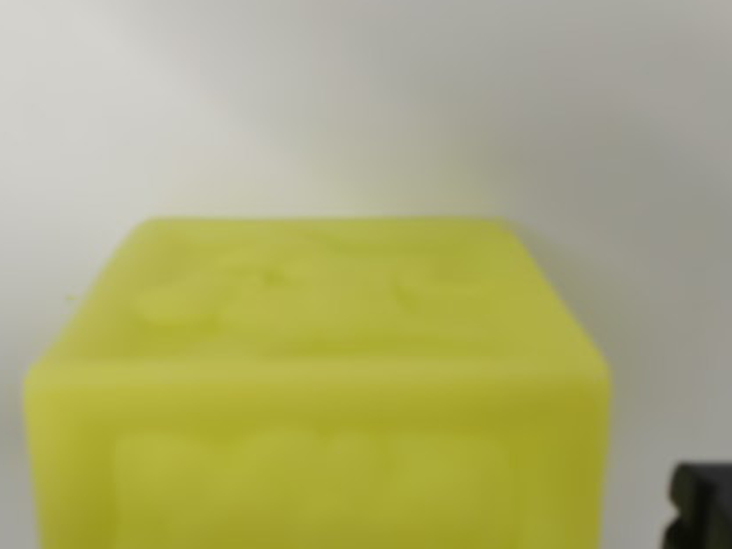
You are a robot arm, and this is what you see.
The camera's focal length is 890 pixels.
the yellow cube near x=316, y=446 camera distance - 8.9 cm
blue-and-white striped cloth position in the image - blue-and-white striped cloth not found
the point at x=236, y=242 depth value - 12.1 cm
